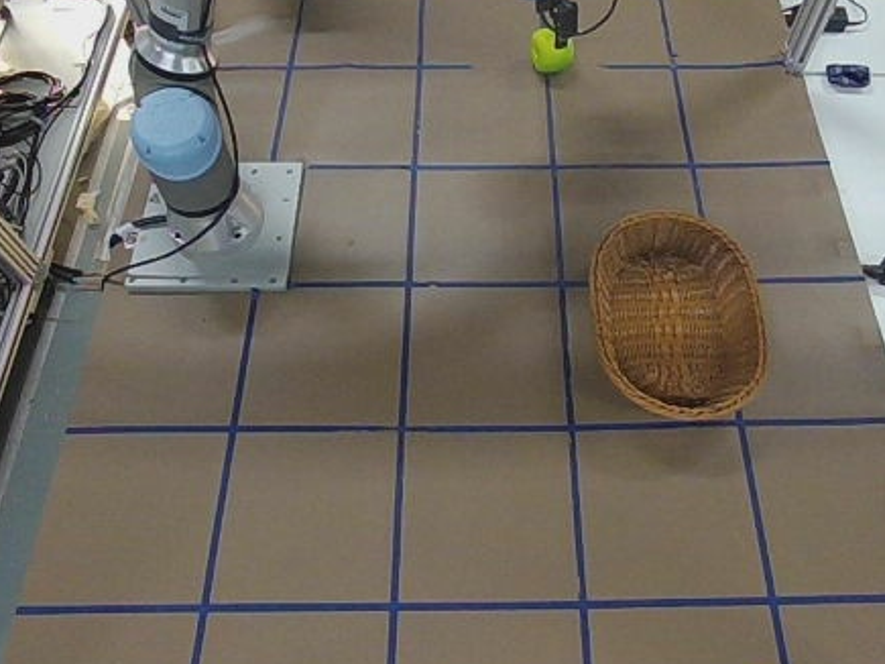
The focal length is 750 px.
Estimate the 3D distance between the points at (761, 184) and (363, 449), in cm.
79.5
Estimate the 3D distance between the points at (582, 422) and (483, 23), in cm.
85.8
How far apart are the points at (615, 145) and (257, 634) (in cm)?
95.0
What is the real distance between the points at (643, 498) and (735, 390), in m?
0.19
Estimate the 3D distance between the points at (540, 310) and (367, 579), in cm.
46.3
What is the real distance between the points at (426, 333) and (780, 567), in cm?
58.3
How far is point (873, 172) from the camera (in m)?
1.39
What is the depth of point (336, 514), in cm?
100.5
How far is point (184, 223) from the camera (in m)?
1.14
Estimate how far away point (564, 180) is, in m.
1.29
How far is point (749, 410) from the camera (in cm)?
106.4
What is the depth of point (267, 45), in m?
1.46
